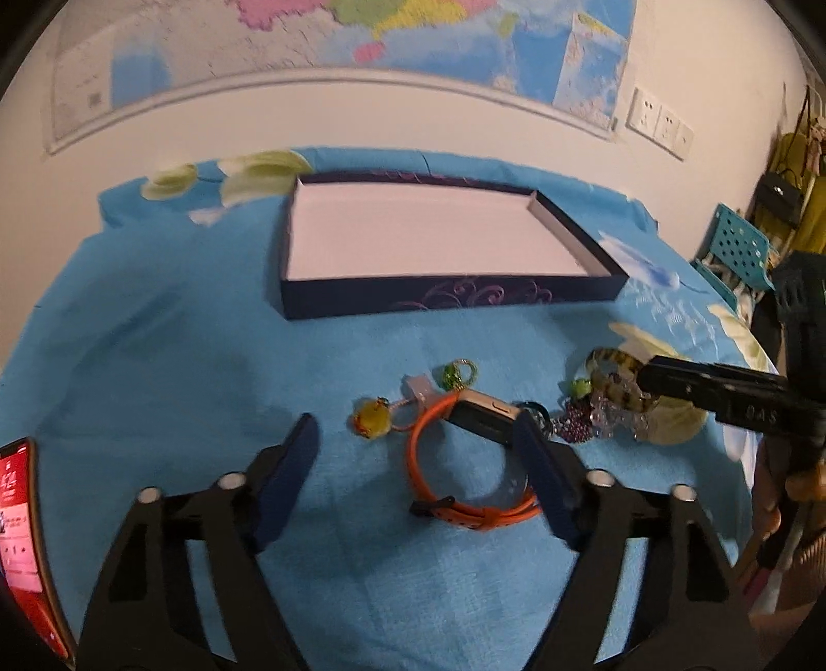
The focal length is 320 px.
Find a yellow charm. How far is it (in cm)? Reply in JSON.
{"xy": [371, 420], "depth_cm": 14.6}
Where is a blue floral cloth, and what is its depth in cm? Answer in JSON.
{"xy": [153, 366], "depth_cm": 14.3}
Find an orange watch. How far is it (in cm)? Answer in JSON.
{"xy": [445, 509], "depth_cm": 11.2}
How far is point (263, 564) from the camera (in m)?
0.09
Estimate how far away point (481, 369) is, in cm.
18.7
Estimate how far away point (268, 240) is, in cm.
24.7
